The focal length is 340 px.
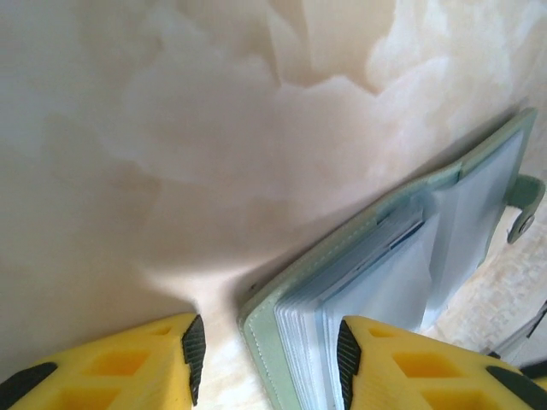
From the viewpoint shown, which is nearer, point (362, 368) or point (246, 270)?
point (362, 368)

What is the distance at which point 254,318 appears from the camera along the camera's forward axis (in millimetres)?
99

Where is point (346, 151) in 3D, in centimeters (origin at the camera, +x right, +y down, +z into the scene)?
(2.3, -1.6, 9.8)

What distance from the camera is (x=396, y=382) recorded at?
0.191 ft

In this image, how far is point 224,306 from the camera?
0.319 ft

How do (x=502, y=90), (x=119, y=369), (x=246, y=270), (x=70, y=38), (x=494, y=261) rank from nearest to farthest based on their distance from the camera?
(x=70, y=38), (x=119, y=369), (x=246, y=270), (x=502, y=90), (x=494, y=261)

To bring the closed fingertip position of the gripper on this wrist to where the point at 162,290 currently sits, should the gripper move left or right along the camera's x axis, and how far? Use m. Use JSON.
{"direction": "left", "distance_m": 0.027}

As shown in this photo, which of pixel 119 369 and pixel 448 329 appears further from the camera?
pixel 448 329

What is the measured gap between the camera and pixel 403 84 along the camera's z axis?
98 mm

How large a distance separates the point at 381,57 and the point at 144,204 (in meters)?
0.07

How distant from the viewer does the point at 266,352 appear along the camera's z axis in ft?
0.35

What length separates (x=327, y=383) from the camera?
124 millimetres

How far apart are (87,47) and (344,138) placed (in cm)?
6.6

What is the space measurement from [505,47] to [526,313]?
0.48 m

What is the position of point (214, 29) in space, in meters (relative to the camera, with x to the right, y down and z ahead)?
(-0.010, -0.033, 0.062)

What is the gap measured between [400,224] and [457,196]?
3.5 cm

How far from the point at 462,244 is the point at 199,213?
0.14 m

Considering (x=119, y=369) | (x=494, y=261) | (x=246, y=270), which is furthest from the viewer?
(x=494, y=261)

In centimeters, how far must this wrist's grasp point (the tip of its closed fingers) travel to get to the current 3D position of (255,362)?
2.5

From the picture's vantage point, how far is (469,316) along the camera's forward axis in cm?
27.6

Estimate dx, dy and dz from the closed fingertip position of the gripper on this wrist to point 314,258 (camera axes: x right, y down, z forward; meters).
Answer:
(0.014, -0.018, 0.011)

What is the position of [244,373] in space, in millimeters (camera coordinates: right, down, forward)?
(-9, 59, 120)

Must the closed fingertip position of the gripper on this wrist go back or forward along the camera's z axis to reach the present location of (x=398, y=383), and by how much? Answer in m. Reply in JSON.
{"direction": "back", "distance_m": 0.036}

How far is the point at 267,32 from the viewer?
0.07 meters

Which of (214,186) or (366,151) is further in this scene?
(366,151)

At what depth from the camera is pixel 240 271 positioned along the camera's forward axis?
95mm
